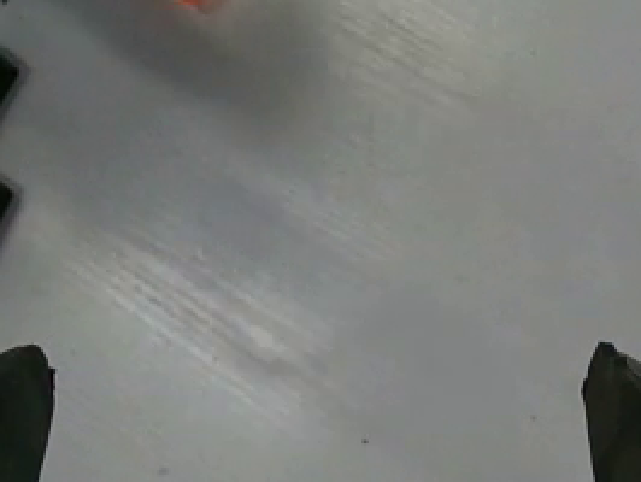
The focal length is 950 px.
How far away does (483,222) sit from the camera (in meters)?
0.333

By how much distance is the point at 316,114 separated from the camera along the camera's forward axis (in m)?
0.353

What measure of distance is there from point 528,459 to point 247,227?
0.438 ft

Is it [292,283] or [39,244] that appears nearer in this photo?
[292,283]

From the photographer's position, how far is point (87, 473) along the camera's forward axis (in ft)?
1.257

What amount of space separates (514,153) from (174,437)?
0.170 metres

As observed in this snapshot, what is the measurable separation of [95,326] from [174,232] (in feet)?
0.170

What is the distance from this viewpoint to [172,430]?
0.371 m

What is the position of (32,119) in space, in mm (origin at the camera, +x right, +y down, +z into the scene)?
(-118, -50, 393)

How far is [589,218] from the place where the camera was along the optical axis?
1.054ft

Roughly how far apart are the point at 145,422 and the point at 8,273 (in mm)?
87

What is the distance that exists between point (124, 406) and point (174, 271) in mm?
58

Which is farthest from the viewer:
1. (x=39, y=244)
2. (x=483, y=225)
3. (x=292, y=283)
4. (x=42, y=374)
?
(x=39, y=244)

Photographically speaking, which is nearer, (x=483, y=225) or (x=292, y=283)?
(x=483, y=225)

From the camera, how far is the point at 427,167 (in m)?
0.339

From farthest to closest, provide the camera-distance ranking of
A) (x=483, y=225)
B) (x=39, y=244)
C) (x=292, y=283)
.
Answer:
(x=39, y=244)
(x=292, y=283)
(x=483, y=225)

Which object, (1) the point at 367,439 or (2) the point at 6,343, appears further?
(2) the point at 6,343

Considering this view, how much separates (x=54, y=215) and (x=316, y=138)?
0.116 metres

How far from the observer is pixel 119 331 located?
1.243 feet

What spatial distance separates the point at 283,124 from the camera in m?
0.357

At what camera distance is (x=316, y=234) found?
1.157ft

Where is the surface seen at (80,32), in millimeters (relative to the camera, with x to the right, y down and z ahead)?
(-97, -84, 386)

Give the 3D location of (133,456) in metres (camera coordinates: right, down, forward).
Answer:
(-0.074, 0.086, 0.377)
